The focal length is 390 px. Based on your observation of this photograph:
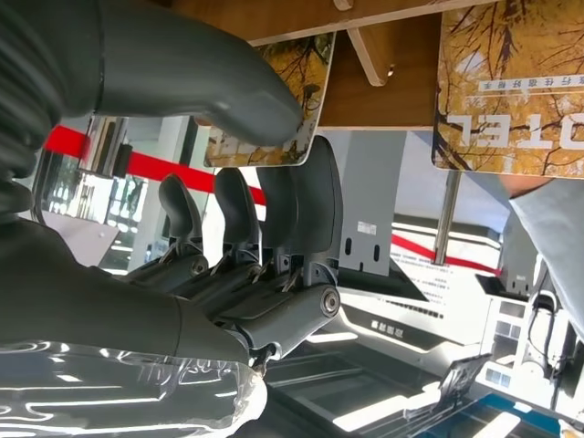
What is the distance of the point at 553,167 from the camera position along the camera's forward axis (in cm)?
8.8

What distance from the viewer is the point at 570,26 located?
83mm

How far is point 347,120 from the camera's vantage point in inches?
4.89

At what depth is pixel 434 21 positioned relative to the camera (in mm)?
108
